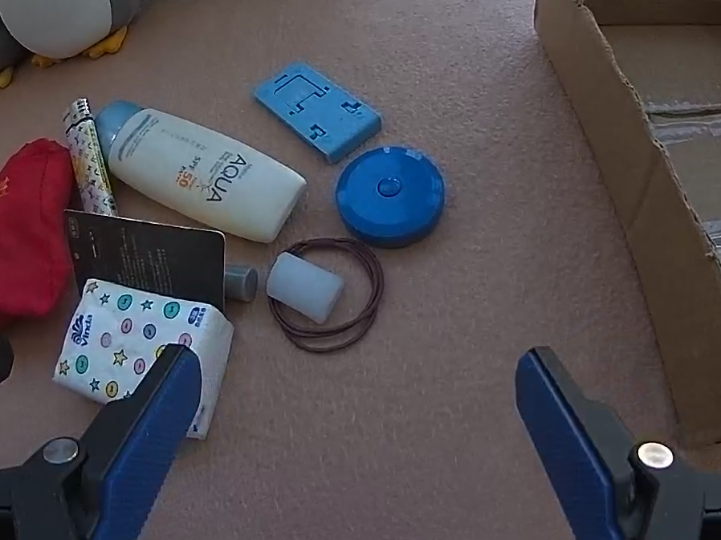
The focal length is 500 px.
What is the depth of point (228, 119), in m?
0.28
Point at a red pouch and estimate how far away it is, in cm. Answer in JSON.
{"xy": [7, 263], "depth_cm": 20.9}
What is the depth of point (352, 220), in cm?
21.9
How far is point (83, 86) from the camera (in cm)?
33.0
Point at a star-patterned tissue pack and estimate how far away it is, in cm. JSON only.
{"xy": [119, 328], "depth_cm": 19.1}
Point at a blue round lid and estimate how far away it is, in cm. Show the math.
Location: (391, 194)
Edges: (336, 197), (444, 197)
Apparent span = 444 − 336 = 108 px
Real span ≈ 4.9 cm
Distance = focal length × real span ÷ apparent span = 500 × 4.9 ÷ 108 = 22.7 cm
